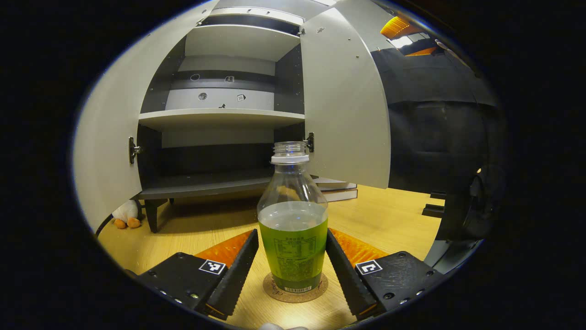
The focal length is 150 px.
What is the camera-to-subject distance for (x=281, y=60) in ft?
1.71

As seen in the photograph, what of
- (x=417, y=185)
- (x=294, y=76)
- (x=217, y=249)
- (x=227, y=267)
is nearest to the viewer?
(x=227, y=267)

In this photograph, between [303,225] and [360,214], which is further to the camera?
[360,214]

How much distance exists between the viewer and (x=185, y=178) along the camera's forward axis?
366mm

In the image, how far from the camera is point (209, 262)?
67 millimetres

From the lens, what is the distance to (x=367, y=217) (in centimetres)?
36.2

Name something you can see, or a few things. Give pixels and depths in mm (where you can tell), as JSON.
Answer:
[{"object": "table", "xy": [394, 215], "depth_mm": 346}, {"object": "coaster", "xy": [295, 298]}, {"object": "bottle", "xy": [293, 219], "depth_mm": 99}, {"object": "cabinet", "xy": [220, 118], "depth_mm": 319}]

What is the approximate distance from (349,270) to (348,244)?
40 mm

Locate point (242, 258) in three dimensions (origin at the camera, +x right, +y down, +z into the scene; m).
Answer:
(-0.039, 0.082, 0.090)

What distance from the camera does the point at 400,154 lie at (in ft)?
3.10

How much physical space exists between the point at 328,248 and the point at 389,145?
225 millimetres

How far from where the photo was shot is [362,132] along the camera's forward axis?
26.6 centimetres

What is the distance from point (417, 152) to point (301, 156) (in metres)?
1.18

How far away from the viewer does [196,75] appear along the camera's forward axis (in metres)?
0.40

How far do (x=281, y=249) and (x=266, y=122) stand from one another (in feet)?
1.33

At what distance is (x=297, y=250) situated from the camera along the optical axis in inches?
3.86

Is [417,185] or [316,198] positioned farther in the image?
[417,185]

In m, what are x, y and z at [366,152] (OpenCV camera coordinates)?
(0.149, -0.032, 0.265)
